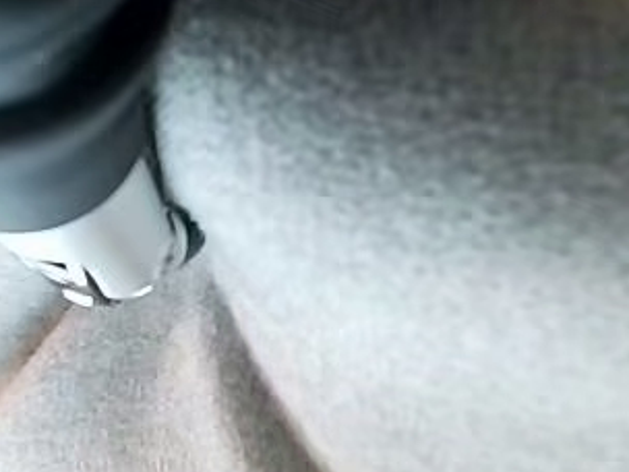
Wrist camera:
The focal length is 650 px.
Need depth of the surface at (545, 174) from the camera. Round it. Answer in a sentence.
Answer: From where the picture was taken, the surface at (545, 174) is about 8 centimetres away.
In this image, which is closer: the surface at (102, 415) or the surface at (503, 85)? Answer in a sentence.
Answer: Looking at the surface at (102, 415) and the surface at (503, 85), what sits nearer the lens is the surface at (503, 85).
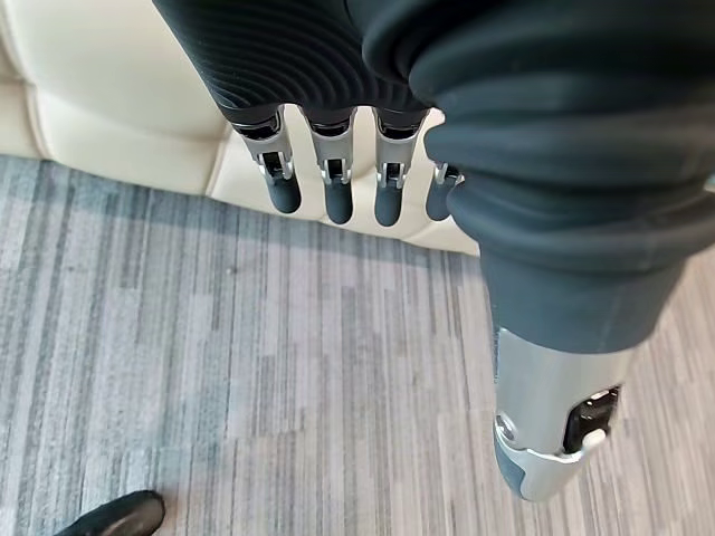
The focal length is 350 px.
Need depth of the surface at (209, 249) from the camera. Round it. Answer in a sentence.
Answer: From where the picture was taken, the surface at (209, 249) is about 60 centimetres away.
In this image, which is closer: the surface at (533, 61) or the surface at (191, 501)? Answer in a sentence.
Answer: Looking at the surface at (533, 61) and the surface at (191, 501), what sits nearer the lens is the surface at (533, 61).
